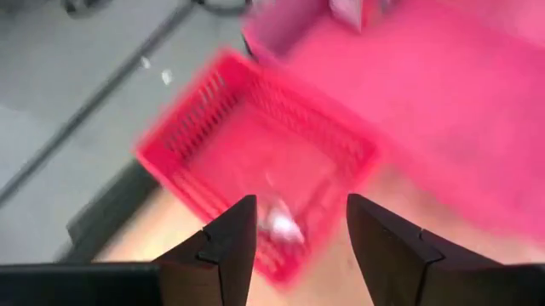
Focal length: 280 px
How much more forward travel do the fingers need to be level with the red basket near column 243, row 136?
1) 0.151 m 2) 0.234 m 3) 0.098 m 4) 0.063 m
1
In the photo, does the red basket near column 243, row 136 appear to the left of the hand?
1) No 2) Yes
2
